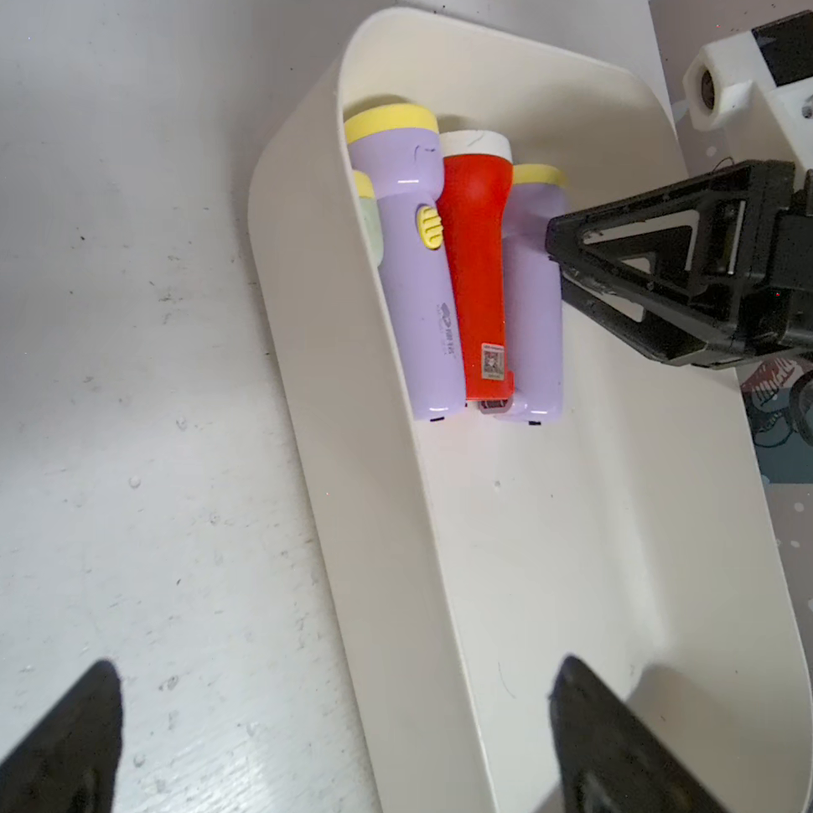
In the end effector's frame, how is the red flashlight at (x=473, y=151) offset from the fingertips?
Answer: right 6.3 centimeters, then up 5.3 centimeters, then forward 20.3 centimeters
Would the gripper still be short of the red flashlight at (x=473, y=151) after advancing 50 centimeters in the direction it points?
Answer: no
